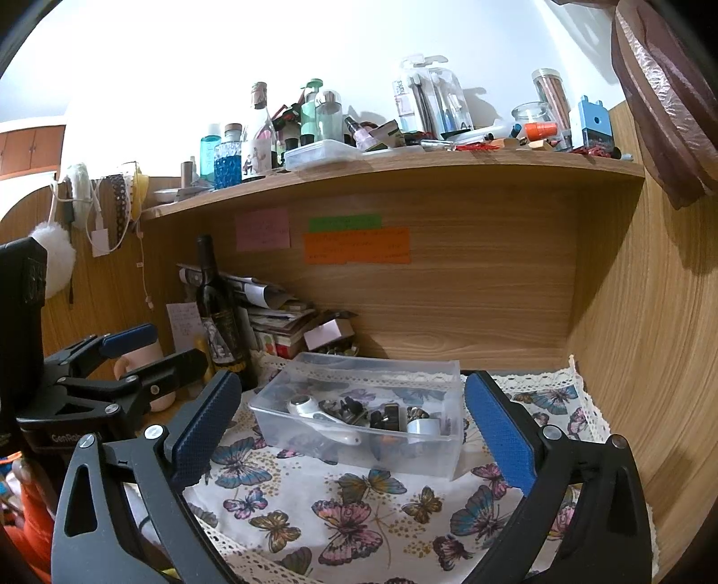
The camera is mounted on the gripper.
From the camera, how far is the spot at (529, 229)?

approx. 15.4 inches

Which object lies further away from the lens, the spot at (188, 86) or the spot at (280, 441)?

the spot at (188, 86)

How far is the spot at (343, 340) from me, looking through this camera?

approx. 20.8 inches

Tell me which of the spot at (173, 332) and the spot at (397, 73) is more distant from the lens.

the spot at (173, 332)

